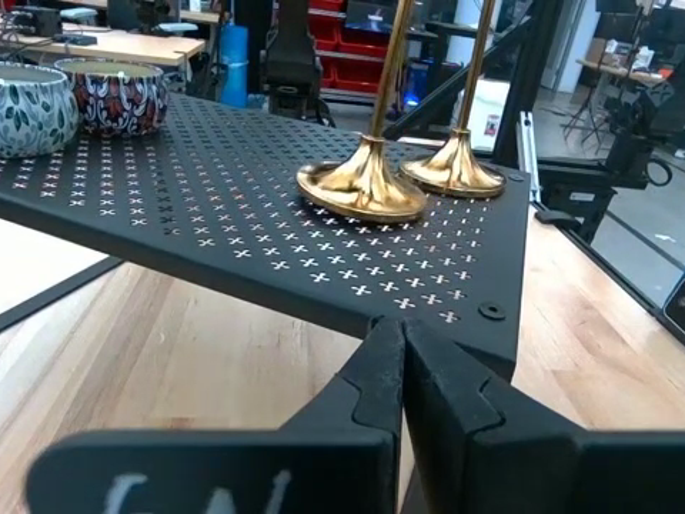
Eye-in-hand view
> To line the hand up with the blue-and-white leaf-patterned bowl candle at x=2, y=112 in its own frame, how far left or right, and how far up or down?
17.6 cm to the left; 4.8 cm up
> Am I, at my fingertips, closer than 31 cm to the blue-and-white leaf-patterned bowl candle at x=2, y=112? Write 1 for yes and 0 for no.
1
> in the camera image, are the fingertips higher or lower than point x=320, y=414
higher
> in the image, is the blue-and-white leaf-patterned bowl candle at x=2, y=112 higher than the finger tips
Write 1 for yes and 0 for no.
1
